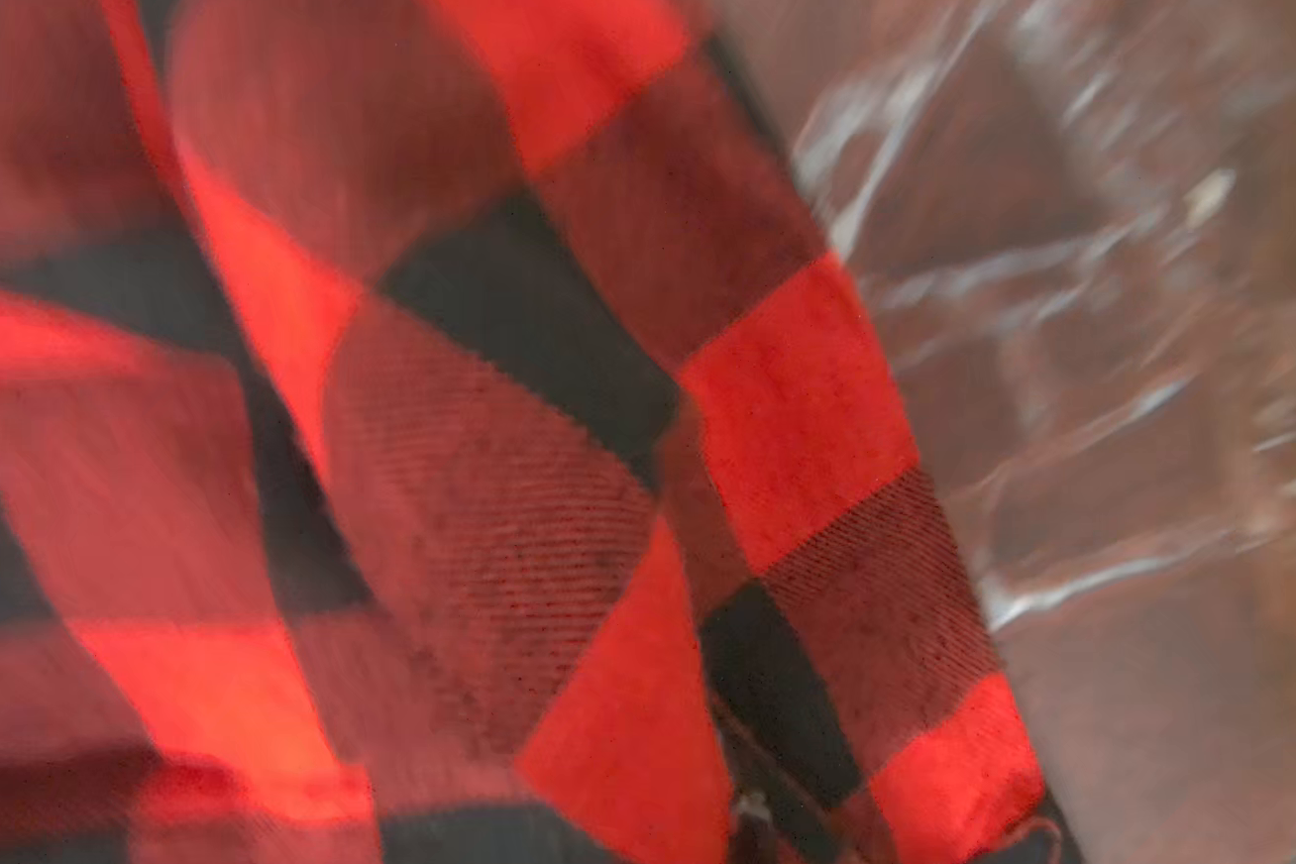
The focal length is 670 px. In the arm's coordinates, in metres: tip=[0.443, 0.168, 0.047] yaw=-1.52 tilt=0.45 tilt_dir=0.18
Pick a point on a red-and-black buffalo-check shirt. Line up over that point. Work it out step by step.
Red-and-black buffalo-check shirt: at (148, 414)
Spot straight below the gripper: (690, 673)
Offset right in the image ≈ -0.087 m
Offset up in the image ≈ 0.046 m
Image right, in the arm's axes = (cos(yaw), sin(yaw)) = (cos(-1.52), sin(-1.52)) = (0.051, -0.999)
Image up, in the arm's axes = (-sin(yaw), cos(yaw)) = (0.999, 0.051)
Move = offset right · image right + offset up · image up = -0.087 · (0.051, -0.999) + 0.046 · (0.999, 0.051) = (0.042, 0.089) m
Goal = tip + move = (0.443, 0.168) + (0.042, 0.089) = (0.485, 0.257) m
Length of the move = √(0.042² + 0.089²) = 0.098 m
Lined up before the move (within 0.02 m)? 0.098 ≥ 0.02, so no
